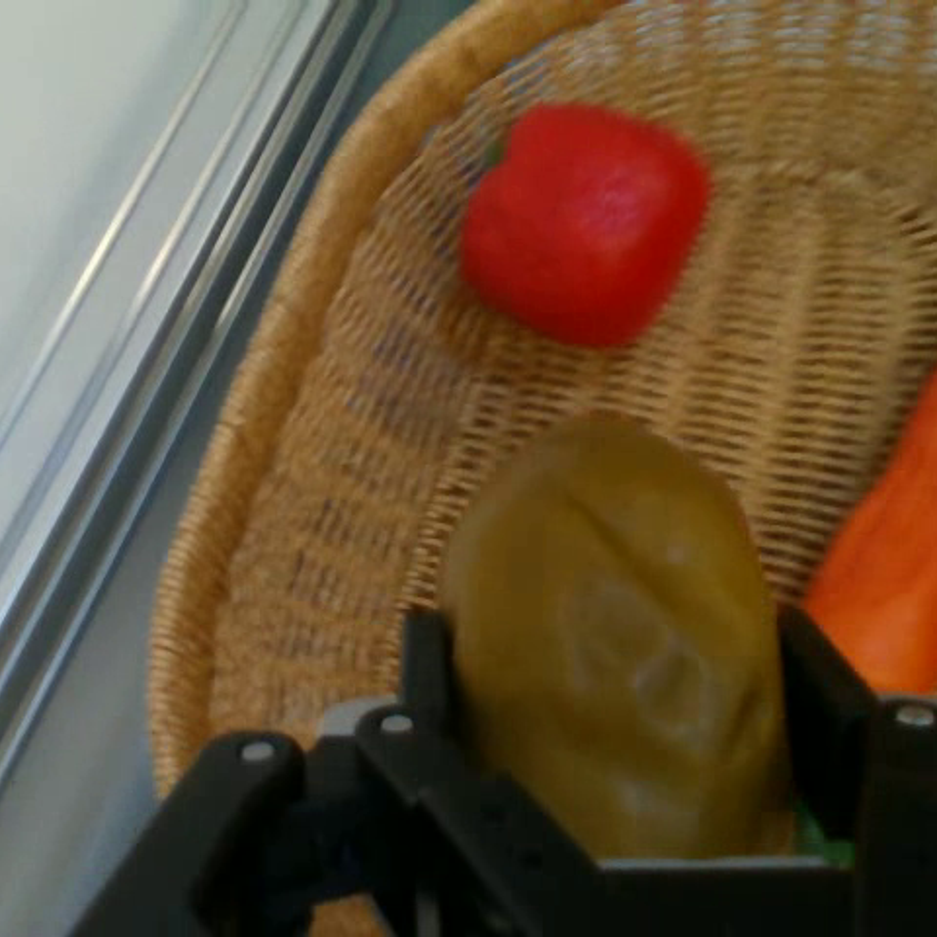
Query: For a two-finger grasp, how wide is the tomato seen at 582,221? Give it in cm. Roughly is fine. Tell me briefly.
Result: The width of the tomato seen at 582,221 is 7 cm.
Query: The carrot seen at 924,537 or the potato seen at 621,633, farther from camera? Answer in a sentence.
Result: Of the carrot seen at 924,537 and the potato seen at 621,633, the camera is farther from the carrot.
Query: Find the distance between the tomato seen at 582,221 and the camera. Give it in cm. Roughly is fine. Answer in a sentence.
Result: The distance between the lens and the tomato seen at 582,221 is 33 cm.
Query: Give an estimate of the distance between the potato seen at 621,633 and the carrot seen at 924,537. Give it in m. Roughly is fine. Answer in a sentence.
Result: A straight line from the potato seen at 621,633 to the carrot seen at 924,537 would be 0.19 m long.
